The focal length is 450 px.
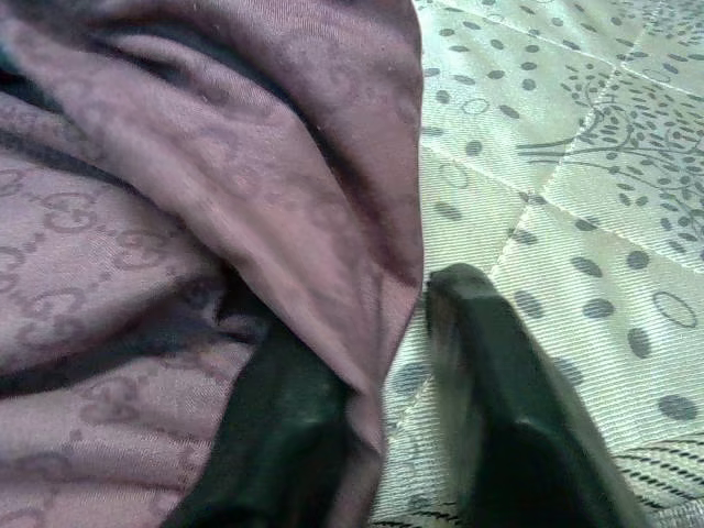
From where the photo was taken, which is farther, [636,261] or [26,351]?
[636,261]

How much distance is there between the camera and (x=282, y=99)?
0.284ft

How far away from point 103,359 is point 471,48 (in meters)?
0.160

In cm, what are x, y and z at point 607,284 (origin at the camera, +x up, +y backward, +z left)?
(-0.6, -10.8, -6.2)

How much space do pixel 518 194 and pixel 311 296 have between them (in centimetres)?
8.0

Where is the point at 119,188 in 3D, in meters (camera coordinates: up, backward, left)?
(0.014, -0.086, 0.044)

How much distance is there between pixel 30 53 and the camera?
81 mm

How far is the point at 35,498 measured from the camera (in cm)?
6.7

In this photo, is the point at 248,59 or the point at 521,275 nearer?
the point at 248,59

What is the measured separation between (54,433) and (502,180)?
4.60 inches

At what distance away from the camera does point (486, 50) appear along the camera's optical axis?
6.69 inches

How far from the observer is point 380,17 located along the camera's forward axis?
0.093m

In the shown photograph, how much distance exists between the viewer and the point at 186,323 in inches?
3.21

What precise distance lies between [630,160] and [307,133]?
0.352ft

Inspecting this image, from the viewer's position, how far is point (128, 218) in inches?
3.24

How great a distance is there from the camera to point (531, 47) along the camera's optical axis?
0.174 meters

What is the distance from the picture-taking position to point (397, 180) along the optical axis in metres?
0.096

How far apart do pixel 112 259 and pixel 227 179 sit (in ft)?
0.078

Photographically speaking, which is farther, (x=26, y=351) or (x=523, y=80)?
(x=523, y=80)

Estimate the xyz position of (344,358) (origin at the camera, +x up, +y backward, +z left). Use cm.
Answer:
(-1.4, -6.6, 0.1)

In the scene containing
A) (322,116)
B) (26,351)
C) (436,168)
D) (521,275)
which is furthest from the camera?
(436,168)

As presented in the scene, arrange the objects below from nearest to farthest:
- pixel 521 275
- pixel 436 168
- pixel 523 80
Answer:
pixel 521 275, pixel 436 168, pixel 523 80

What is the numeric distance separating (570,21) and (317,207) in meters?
0.175
